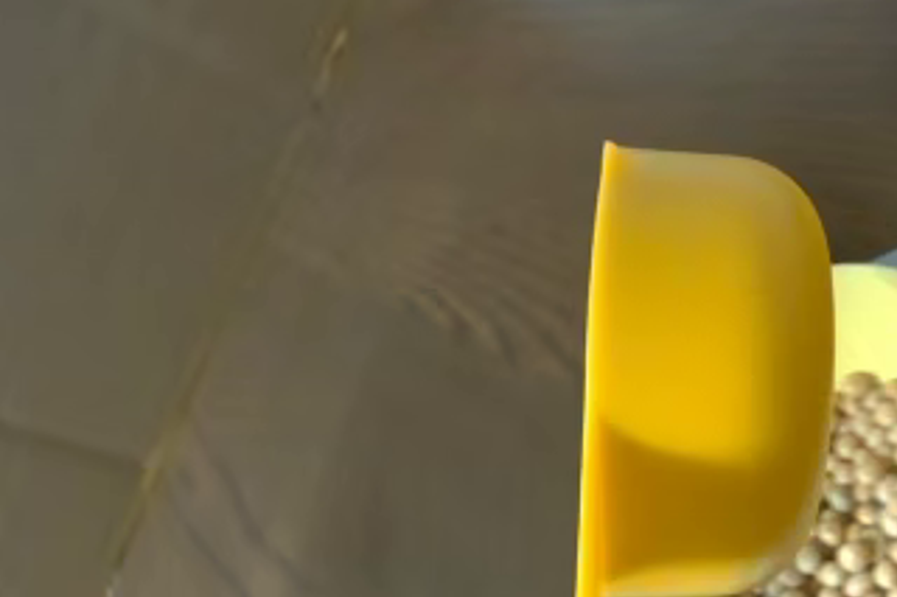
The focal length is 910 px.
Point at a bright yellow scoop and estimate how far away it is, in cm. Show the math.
Position in the image: (713, 281)
Opposite edges: (583, 476), (816, 486)
Span in the image = sqrt((816 - 583)**2 + (486 - 476)**2) = 233 px
Real span ~ 2.8 cm
Distance = focal length * real span / span in the image = 910 * 2.8 / 233 = 10.9 cm
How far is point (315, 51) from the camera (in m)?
0.863
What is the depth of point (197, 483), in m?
0.785
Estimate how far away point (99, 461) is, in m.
0.868
